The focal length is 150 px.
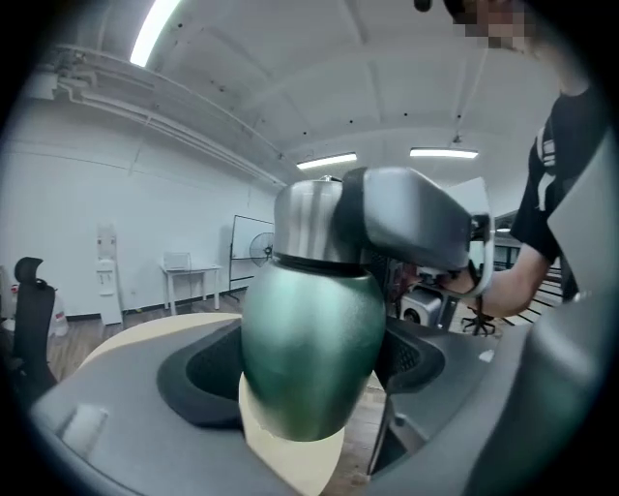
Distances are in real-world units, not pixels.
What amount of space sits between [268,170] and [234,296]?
3159 millimetres

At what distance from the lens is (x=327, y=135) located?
2.65 m

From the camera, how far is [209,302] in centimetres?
231.1

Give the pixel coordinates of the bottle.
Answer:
(308, 309)

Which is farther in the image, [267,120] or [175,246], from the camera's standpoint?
[267,120]

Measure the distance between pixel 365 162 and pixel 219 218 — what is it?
12.540 feet

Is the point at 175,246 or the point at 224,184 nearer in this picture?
the point at 175,246

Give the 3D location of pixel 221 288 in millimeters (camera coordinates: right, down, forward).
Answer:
(-1837, 859, 2719)

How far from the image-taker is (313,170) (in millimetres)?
3923

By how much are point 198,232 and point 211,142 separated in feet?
5.03

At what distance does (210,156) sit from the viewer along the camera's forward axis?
2218mm

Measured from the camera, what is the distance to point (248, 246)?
3.00 meters

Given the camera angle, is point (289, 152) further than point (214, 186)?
Yes

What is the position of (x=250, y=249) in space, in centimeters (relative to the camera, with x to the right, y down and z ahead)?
(-127.1, 5.2, 306.4)

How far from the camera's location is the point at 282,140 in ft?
10.02

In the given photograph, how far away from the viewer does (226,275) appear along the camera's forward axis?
9.348 feet

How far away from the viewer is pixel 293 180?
4.35 meters

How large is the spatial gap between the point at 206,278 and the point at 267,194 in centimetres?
257.4
